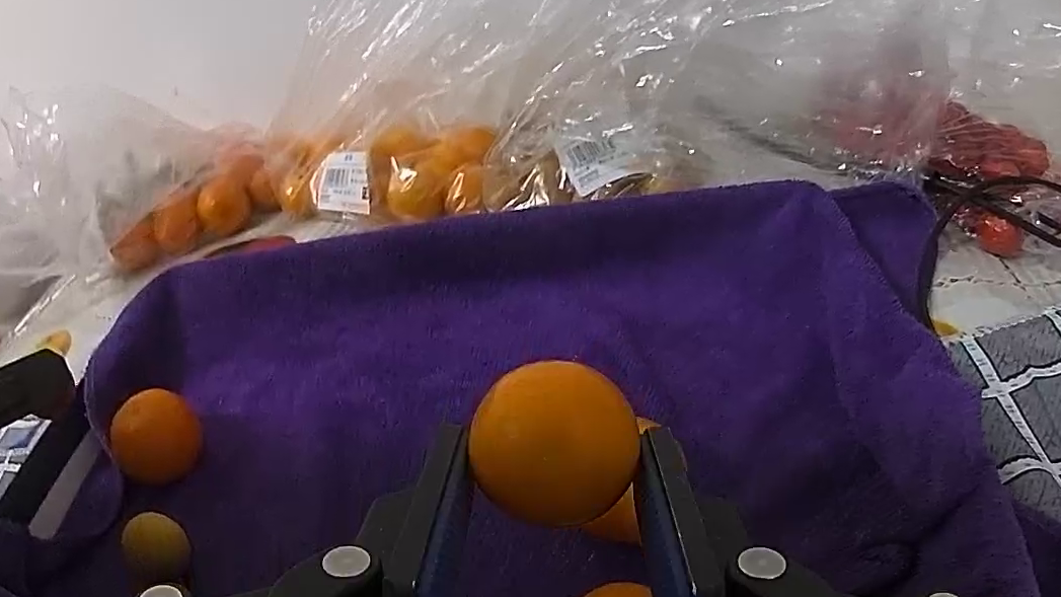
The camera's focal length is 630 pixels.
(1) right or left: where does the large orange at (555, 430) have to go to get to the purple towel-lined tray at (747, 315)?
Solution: Right.
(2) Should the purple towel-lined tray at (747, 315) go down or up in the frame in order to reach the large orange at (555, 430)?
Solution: Down.
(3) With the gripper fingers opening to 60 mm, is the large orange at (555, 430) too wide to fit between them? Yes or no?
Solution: No.
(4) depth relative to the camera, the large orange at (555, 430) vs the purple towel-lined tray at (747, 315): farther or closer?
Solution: Closer.
